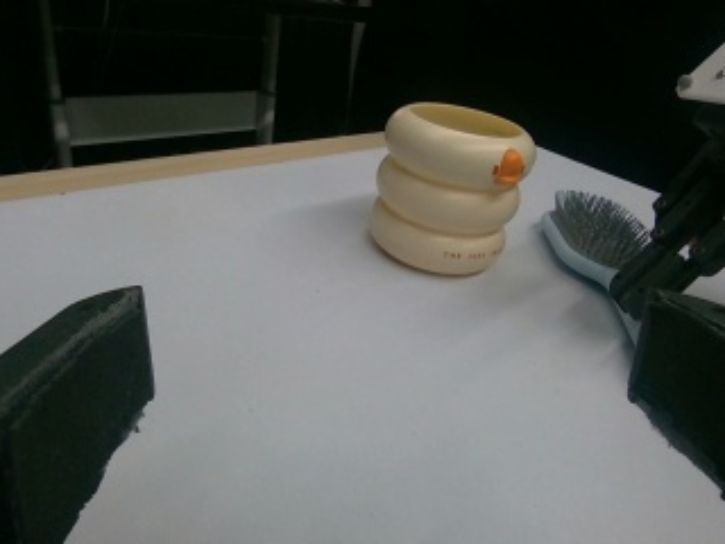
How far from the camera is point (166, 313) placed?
0.267m

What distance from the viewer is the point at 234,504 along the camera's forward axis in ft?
0.599

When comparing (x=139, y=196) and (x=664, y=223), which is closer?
(x=664, y=223)

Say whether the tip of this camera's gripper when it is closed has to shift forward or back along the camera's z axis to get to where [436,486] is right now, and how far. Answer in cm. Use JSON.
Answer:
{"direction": "forward", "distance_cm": 9.2}

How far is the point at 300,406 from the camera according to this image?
0.228 meters

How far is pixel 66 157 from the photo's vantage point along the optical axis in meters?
1.451

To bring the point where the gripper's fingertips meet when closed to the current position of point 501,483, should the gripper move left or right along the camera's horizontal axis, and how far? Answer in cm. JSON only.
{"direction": "right", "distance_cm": 5.4}

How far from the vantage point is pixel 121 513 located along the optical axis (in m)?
0.172

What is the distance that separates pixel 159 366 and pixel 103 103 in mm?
1554

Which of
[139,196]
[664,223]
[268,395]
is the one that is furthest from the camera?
[139,196]

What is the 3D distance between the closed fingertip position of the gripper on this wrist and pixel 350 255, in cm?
24.3

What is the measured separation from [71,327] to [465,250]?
29.0cm

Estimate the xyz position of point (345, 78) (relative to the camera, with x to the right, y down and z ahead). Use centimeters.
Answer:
(-7.8, -87.9, 222.6)

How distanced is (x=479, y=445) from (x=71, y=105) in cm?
163.0

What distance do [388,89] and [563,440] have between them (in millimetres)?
1552

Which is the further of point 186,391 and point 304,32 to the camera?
point 304,32

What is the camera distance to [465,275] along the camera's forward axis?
1.183ft

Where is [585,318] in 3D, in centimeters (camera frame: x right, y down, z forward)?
(15.3, 3.2, 34.1)

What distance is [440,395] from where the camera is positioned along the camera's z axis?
0.252 m

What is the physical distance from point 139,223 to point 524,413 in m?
0.278

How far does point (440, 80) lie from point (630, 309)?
1.310 m

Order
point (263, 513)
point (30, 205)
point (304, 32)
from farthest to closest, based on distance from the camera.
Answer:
point (304, 32) > point (30, 205) > point (263, 513)

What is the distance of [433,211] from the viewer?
32.1 centimetres

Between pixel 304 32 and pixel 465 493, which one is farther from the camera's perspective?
pixel 304 32

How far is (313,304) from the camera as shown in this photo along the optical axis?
0.299m

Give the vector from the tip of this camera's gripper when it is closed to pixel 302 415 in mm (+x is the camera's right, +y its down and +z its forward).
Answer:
(-34, 58, 111)

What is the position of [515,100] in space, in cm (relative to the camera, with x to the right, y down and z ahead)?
(36.4, -40.8, 118.0)
